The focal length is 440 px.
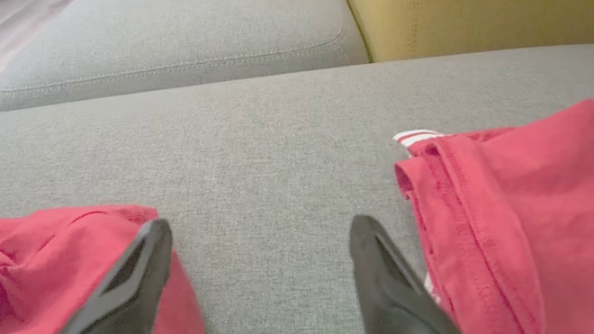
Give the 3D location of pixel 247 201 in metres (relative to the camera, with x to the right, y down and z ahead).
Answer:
(-0.030, 0.021, 0.270)

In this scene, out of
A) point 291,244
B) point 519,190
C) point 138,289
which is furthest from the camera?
point 291,244

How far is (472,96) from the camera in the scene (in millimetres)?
355

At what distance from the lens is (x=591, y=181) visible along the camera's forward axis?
20.9 cm

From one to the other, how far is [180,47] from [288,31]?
0.491 ft

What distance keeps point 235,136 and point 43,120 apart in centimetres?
21.7

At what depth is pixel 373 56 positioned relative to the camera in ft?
2.17

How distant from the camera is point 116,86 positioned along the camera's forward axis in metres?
0.60

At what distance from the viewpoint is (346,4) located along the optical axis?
0.73 meters

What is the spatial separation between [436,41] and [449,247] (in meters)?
0.42

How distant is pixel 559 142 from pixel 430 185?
0.07m

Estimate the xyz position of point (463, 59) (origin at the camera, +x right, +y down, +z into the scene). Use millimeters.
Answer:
(151, -97, 426)

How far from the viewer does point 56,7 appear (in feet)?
7.64

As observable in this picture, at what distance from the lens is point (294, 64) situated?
0.60 m

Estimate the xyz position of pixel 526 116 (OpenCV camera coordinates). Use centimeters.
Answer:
(15.9, -3.5, 32.5)

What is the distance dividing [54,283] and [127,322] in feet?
0.40

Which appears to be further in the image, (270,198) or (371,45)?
(371,45)

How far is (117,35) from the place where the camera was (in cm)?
64.5

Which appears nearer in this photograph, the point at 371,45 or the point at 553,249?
the point at 553,249

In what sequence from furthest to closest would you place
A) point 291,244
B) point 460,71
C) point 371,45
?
point 371,45 → point 460,71 → point 291,244

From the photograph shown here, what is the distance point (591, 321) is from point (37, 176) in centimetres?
34.2

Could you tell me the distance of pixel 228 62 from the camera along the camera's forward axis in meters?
0.59

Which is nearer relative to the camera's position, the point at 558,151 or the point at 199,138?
the point at 558,151
